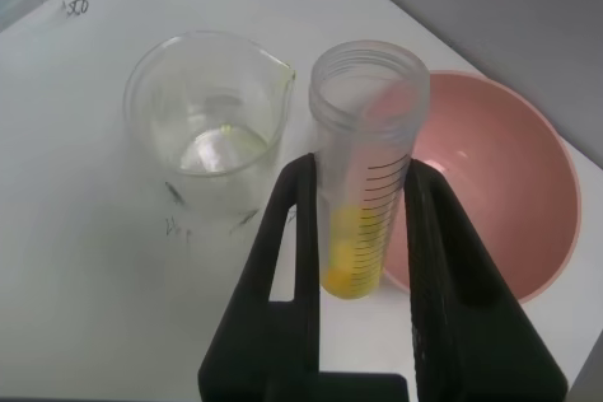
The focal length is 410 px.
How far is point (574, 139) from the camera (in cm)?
34.6
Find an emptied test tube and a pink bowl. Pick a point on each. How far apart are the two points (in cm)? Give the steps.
Emptied test tube: at (377, 140), depth ~ 10.6 cm
Pink bowl: at (487, 141), depth ~ 29.4 cm
Gap in the image plane ~ 10.5 cm
Depth gap = 29.4 - 10.6 = 18.8 cm
Distance = sqrt(gap in the image plane**2 + depth gap**2) = sqrt(10.5**2 + 18.8**2) = 21.5 cm
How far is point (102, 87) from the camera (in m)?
0.30
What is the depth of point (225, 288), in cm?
27.8
